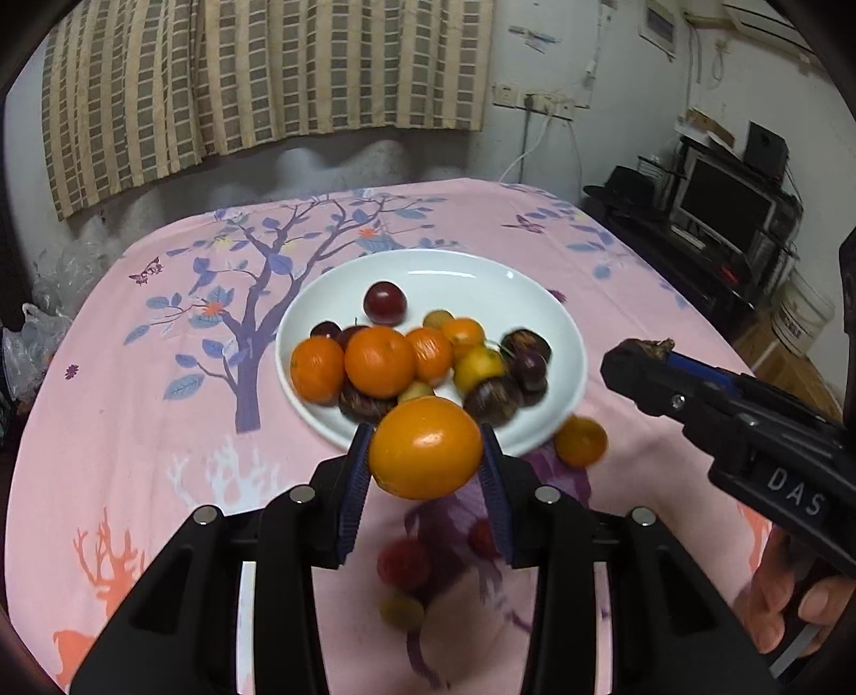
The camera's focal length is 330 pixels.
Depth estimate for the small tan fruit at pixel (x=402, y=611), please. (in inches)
5.2 inches.
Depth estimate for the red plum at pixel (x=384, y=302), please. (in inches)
11.1 inches.
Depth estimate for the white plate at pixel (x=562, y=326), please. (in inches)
11.1 inches.
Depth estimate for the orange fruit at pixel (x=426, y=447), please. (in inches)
3.9 inches.
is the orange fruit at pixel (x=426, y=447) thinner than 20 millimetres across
Nope.
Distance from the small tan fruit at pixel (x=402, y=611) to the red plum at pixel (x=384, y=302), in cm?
23.3 centimetres.
